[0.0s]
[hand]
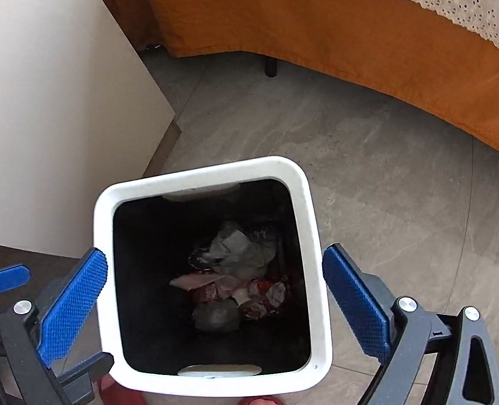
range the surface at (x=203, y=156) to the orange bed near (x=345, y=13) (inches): 16
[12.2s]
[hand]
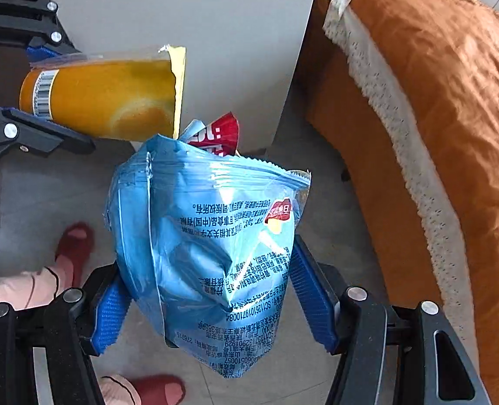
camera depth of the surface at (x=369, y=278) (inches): 28
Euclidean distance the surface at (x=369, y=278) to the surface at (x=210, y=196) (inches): 30
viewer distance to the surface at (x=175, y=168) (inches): 3
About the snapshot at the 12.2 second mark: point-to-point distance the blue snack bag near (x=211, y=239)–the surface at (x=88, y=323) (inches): 2
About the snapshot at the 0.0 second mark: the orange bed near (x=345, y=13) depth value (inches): 11
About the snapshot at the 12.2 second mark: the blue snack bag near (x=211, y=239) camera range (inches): 3
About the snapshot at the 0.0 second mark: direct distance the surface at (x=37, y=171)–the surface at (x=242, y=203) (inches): 10
